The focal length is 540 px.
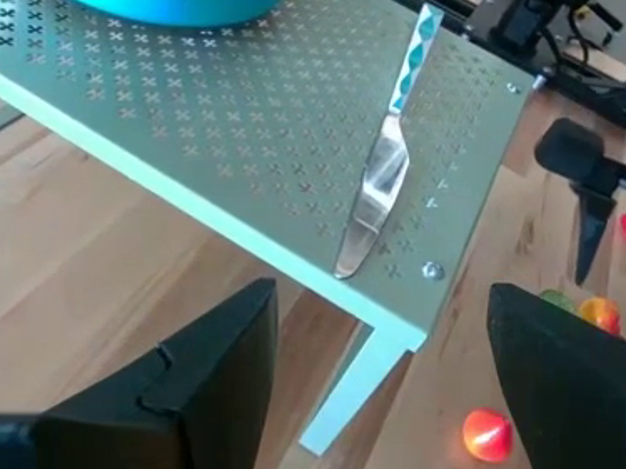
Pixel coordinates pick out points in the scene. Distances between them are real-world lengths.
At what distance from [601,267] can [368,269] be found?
0.362 meters

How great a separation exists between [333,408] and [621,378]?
0.212 m

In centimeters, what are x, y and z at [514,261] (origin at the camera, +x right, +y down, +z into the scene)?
(17.2, 2.3, 45.5)

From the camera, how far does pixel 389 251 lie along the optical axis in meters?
0.218

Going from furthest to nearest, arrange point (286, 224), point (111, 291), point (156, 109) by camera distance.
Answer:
point (111, 291), point (156, 109), point (286, 224)

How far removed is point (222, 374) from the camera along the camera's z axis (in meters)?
0.072

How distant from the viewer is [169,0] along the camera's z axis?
242 millimetres

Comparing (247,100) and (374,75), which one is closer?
(247,100)

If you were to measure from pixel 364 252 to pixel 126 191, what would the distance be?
0.788ft

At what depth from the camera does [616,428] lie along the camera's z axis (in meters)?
0.065

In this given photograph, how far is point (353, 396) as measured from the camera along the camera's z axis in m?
0.248

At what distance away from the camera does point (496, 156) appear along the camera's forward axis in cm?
27.9

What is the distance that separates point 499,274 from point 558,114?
29.2 cm

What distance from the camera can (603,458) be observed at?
0.224 ft

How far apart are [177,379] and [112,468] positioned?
0.071ft

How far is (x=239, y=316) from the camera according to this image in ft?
0.289

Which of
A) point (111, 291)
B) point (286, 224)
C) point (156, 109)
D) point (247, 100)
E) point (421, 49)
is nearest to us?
point (286, 224)

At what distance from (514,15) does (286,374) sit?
20.73 inches

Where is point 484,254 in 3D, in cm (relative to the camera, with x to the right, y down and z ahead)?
(14.5, 1.7, 45.1)

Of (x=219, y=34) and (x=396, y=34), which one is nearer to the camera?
(x=219, y=34)

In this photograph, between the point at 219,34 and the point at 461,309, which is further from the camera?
the point at 461,309

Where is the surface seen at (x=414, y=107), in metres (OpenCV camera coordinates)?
(0.055, -0.068, 0.286)

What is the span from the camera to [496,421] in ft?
1.072
